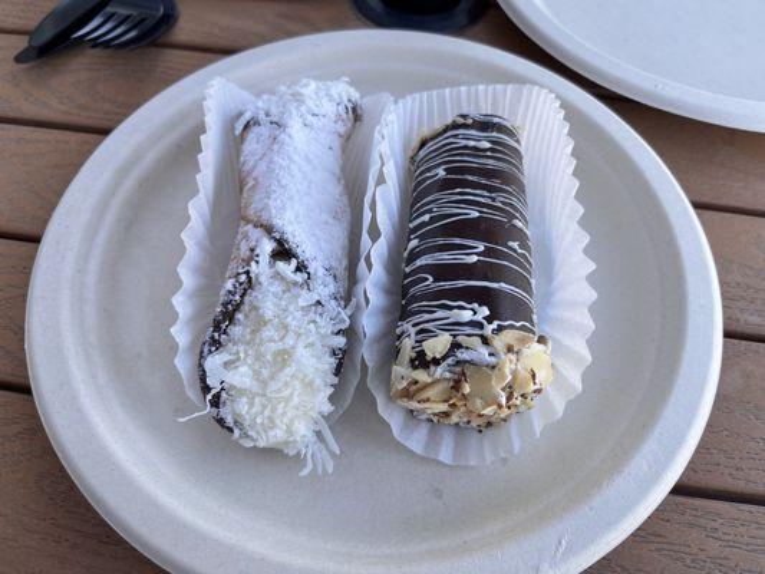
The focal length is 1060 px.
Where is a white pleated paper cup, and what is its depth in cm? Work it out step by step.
Location: (547, 248)
Endpoints: (478, 464), (487, 88)
Size in pixels = √((487 - 478)² + (464 - 88)²) = 376 px
Actual size ≈ 11.8 cm
Distance = focal length × actual size / size in pixels = 1060 × 11.8 / 376 = 33.3 cm
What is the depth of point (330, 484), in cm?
29.6
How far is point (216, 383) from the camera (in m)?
0.29
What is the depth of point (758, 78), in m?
0.38
